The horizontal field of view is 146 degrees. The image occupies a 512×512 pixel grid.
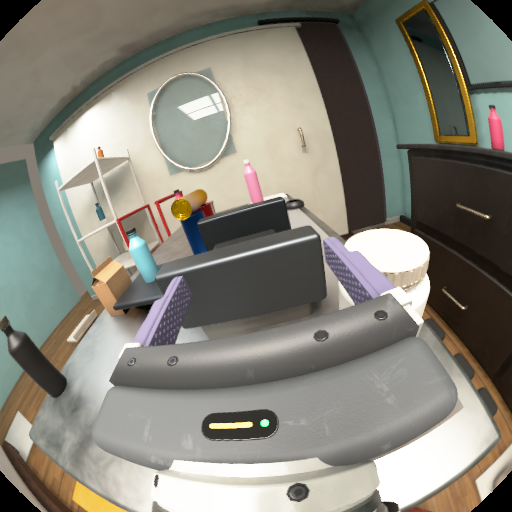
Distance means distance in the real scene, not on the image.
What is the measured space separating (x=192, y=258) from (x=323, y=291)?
164 millimetres

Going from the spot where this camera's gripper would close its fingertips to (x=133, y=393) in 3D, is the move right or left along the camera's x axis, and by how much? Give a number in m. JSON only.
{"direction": "left", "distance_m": 0.039}

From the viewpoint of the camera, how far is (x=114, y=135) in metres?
1.490

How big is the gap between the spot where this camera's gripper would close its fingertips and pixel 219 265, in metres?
0.071

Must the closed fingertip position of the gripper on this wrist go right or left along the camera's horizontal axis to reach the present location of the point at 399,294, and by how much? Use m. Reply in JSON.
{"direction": "right", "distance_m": 0.064}

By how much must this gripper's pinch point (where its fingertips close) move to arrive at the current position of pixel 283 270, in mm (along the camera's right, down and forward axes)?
(32, 6, 65)

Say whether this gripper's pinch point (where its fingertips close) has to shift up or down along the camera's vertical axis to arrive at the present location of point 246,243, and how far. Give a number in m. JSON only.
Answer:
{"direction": "up", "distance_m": 0.024}

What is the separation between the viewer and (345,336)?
5.2 cm

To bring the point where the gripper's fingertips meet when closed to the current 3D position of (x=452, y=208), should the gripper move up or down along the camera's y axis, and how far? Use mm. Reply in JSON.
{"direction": "up", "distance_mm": 232}

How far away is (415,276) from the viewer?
111 millimetres

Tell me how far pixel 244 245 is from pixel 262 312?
8.6cm

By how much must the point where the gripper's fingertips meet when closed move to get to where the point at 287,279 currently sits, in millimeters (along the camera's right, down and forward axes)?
(37, 16, 70)

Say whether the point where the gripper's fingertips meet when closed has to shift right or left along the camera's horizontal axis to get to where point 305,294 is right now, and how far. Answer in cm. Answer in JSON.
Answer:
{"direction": "right", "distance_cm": 6.1}

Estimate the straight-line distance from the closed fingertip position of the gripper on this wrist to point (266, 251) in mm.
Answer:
58

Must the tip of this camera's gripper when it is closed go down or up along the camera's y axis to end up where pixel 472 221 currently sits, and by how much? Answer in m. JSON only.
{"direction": "up", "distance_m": 0.158}

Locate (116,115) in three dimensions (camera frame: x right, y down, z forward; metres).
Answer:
(-1.474, -1.485, 1.393)

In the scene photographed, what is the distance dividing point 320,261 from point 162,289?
188mm

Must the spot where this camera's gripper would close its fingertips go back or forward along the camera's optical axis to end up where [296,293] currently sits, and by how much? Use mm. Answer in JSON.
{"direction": "forward", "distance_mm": 79}

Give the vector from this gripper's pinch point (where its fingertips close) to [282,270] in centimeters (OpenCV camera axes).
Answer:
(3.1, 0.6, 6.5)

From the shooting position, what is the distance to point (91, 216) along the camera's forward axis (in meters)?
1.848
